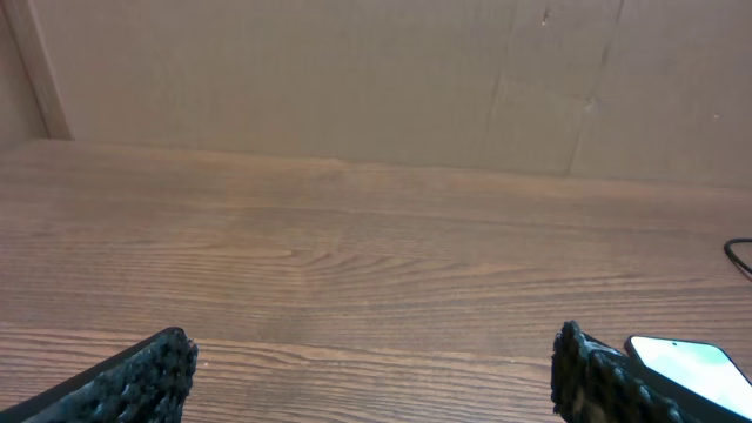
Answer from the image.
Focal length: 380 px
**Question:** What's the distance from the claw tips to the phone at [690, 362]? Roughly is fine.
**Answer:** 33 centimetres

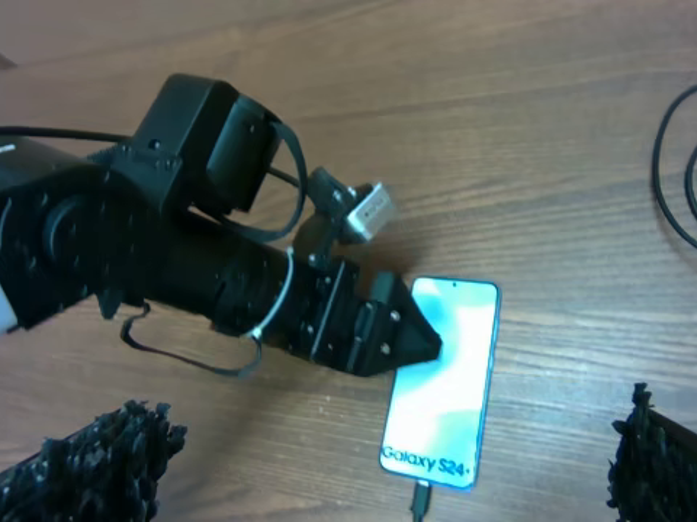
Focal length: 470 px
**Question:** What's the distance from the claw tips to the phone at [434, 425]? Roughly is fine.
**Answer:** 28 centimetres

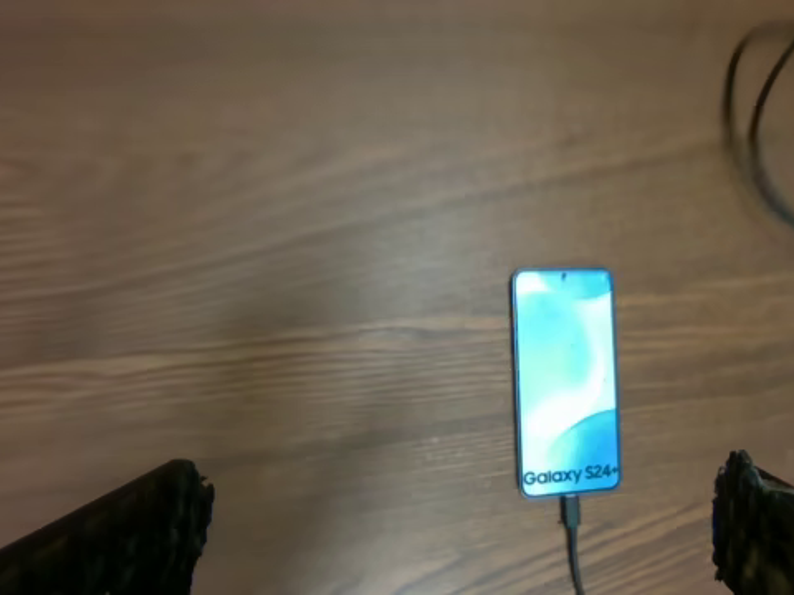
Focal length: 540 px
**Question:** What's the distance from the claw tips to the phone at [561, 296]? Roughly is fine.
**Answer:** 29 centimetres

